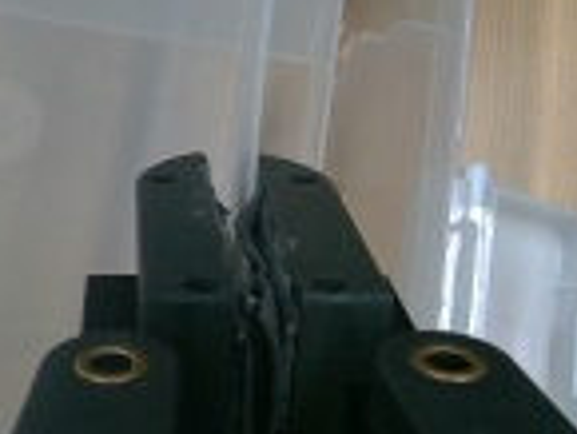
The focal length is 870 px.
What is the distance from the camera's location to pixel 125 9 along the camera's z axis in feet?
0.75

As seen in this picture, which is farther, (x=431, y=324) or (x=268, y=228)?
(x=431, y=324)

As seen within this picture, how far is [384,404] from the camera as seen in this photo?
0.250 ft

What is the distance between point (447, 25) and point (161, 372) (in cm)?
13.9

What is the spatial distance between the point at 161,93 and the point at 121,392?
159 mm

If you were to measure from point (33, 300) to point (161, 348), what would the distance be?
0.442 feet

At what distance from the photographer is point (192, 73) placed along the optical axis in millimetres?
226

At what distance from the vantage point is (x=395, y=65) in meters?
0.21

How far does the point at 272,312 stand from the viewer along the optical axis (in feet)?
0.31

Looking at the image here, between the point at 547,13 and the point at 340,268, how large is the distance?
25.6 cm

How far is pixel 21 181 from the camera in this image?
21.0cm

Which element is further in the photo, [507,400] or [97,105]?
[97,105]

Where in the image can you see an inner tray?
(272, 65)

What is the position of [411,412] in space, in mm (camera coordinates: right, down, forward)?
(10, 16, 72)

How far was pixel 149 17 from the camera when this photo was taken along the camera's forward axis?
228 millimetres

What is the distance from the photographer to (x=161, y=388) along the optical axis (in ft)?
0.24

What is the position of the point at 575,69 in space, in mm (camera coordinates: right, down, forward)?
(96, -50, 314)
